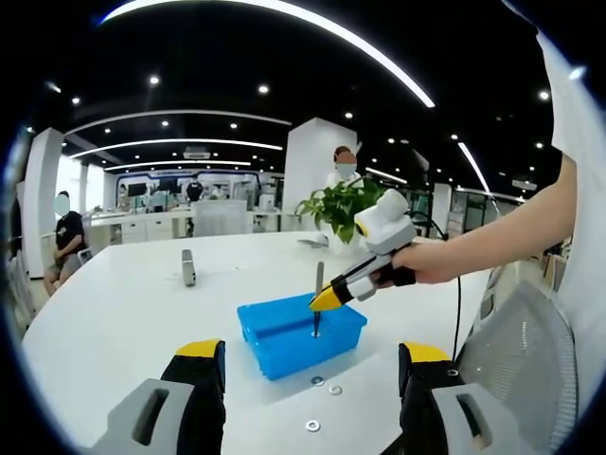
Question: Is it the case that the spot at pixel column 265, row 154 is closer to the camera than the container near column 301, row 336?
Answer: No.

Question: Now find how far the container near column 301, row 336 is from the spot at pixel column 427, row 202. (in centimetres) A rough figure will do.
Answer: 184 cm.

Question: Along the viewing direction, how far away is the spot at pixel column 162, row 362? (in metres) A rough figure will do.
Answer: 0.19 m.

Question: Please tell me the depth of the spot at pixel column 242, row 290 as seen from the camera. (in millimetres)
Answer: 462 mm.

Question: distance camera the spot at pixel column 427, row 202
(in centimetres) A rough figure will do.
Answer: 167 cm.

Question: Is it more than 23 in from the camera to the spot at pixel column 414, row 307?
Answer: No.

